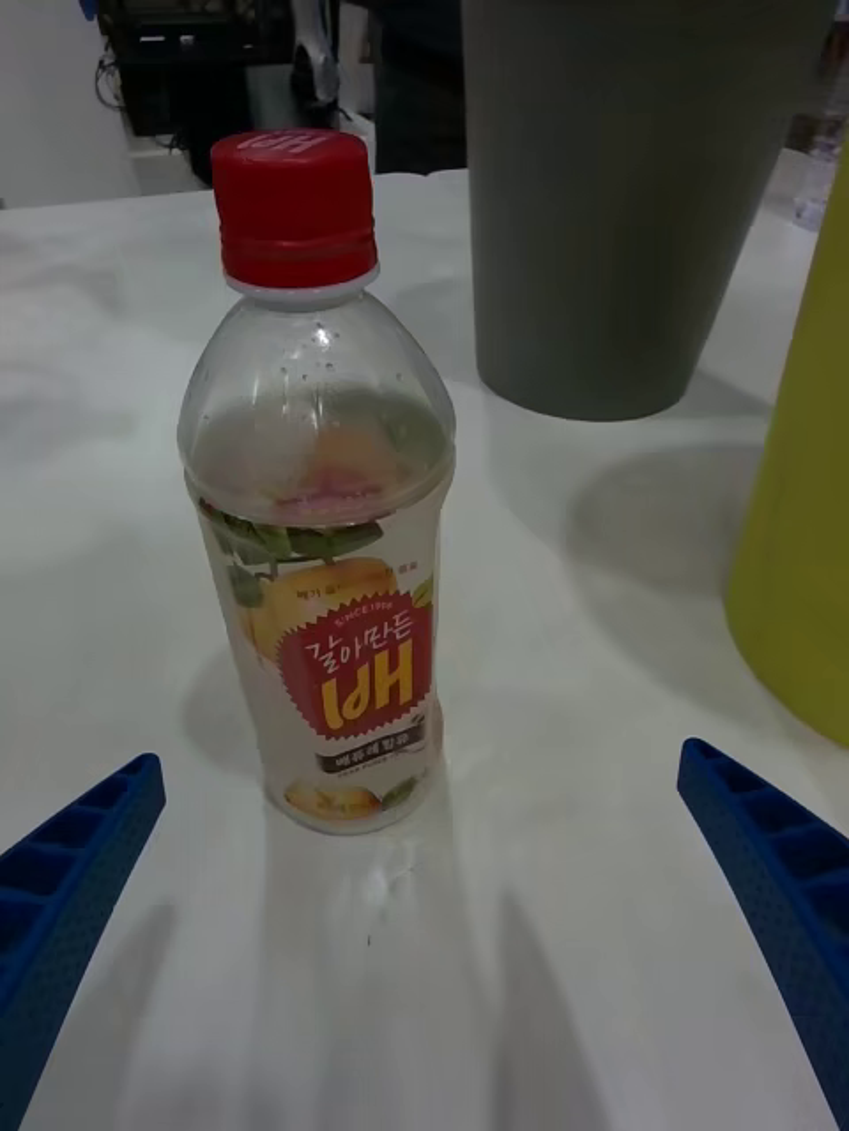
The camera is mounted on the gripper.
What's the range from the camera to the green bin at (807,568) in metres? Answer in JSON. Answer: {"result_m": 0.256}
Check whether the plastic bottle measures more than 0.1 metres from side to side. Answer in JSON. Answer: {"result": false}
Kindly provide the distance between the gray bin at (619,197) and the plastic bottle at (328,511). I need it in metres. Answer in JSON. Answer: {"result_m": 0.302}
